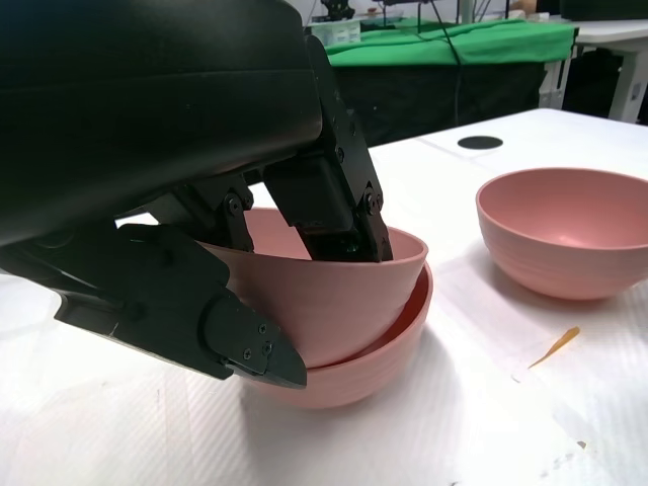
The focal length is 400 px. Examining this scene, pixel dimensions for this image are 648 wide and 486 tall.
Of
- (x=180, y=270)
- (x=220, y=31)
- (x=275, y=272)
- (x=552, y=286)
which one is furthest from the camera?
(x=552, y=286)

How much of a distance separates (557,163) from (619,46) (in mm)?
908

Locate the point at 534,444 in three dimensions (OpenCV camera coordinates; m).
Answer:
(0.094, 0.093, 0.183)

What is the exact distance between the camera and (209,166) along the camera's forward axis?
0.071 m

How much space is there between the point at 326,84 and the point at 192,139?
0.170 ft

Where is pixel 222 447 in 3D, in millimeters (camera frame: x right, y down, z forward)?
(-54, 103, 201)

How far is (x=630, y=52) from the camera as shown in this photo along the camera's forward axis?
1.088m

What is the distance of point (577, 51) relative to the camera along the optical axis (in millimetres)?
1119

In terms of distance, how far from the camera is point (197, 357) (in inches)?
3.81

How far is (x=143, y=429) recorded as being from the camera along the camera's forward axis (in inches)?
8.47

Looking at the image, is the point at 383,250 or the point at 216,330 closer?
the point at 216,330

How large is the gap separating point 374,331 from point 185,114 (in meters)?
0.111

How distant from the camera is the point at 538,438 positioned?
7.30 inches

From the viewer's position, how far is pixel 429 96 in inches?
34.16

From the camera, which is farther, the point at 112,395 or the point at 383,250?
the point at 112,395

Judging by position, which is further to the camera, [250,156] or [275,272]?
[275,272]

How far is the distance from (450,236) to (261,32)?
30.0 cm

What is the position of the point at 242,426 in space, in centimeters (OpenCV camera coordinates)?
(-4.6, 9.7, 21.0)

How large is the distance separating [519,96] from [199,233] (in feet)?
3.275

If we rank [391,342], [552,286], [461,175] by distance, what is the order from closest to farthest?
[391,342]
[552,286]
[461,175]

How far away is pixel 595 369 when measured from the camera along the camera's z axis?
0.214 m

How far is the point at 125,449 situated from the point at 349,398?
0.407 feet

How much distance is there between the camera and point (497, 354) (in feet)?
0.759
